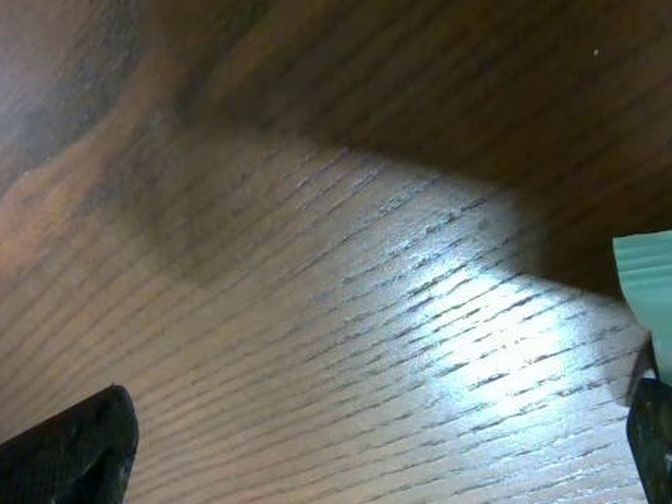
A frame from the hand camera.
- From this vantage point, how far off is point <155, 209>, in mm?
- Judging by eye, point <155, 209> is 113 mm from the camera.
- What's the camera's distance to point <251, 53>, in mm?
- From the lens, point <251, 53> is about 90 mm away.
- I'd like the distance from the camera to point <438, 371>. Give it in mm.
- Along the camera's viewing axis, point <438, 371> is 107 mm out.
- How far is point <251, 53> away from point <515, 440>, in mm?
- distance from point <251, 53> to point <515, 440> is roughly 99 mm
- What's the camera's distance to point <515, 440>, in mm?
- The photo places point <515, 440> at a depth of 108 mm.
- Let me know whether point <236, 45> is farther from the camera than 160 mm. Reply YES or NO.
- NO
